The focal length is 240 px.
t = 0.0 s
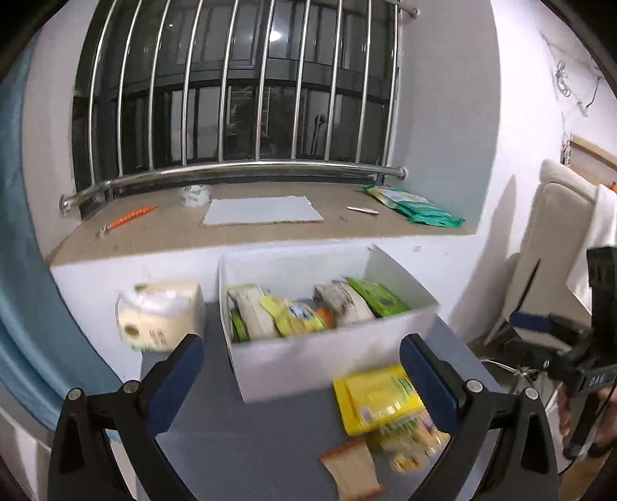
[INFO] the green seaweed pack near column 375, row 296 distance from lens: 0.372 m
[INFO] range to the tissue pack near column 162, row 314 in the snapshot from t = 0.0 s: 0.291 m
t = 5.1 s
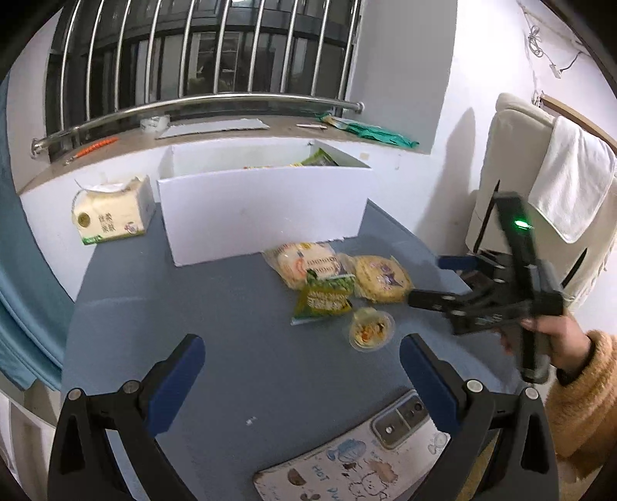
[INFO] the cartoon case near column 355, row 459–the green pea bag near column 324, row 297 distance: 0.154 m
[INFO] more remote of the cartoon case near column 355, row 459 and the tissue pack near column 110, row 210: the tissue pack
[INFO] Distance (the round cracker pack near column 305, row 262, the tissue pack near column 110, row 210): 0.312 m
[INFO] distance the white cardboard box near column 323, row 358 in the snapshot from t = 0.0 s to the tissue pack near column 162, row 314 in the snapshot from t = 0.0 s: 0.231 m
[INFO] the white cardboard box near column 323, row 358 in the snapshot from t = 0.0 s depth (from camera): 0.264 m
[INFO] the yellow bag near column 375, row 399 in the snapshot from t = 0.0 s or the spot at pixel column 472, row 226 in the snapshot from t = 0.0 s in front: the yellow bag near column 375, row 399 in the snapshot from t = 0.0 s
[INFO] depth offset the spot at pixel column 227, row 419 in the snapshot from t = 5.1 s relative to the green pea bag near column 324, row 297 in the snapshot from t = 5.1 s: -0.077 m
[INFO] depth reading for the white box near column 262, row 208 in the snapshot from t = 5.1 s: 0.281 m
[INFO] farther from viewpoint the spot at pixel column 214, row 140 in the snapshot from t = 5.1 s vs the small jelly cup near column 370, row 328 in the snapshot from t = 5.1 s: the spot at pixel column 214, row 140 in the snapshot from t = 5.1 s
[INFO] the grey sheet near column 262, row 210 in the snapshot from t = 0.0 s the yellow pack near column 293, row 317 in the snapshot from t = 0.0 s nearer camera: the yellow pack
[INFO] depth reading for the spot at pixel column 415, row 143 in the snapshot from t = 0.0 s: 0.799 m
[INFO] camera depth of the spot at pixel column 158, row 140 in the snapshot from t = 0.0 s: 0.621 m
